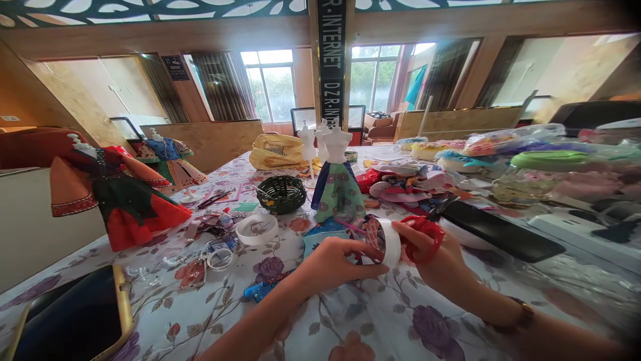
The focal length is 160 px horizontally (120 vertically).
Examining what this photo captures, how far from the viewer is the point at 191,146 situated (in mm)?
2844

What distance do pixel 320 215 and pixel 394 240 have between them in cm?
16.6

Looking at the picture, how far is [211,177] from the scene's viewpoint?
0.685 m

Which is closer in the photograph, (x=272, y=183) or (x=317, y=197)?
(x=317, y=197)

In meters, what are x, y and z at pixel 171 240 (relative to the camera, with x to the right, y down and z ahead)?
(-0.296, 0.159, 0.332)

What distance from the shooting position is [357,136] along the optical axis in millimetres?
3054

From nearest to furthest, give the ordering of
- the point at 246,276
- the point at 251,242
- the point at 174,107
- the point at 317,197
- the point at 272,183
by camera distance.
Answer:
1. the point at 246,276
2. the point at 251,242
3. the point at 317,197
4. the point at 272,183
5. the point at 174,107

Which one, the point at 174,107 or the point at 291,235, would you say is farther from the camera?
the point at 174,107

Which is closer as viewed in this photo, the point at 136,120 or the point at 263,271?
the point at 263,271

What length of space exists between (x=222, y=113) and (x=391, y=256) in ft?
9.969

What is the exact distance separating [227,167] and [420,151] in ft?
3.176

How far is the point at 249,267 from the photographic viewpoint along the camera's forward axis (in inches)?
10.25

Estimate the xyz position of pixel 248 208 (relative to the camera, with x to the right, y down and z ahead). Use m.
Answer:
(-0.167, 0.084, 0.405)

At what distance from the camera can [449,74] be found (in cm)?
206.4

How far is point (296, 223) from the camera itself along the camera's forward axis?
14.29 inches

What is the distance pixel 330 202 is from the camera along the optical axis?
330 mm

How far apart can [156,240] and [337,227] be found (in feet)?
1.248

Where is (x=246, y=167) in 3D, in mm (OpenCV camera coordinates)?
(-345, -104, 820)

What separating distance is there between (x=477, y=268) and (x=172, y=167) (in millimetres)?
695

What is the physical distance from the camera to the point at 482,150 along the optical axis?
51.8cm

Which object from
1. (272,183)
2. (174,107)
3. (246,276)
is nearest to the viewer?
(246,276)

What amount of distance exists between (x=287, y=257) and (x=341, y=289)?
0.343 feet

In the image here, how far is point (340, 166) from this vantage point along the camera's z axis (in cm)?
31.4
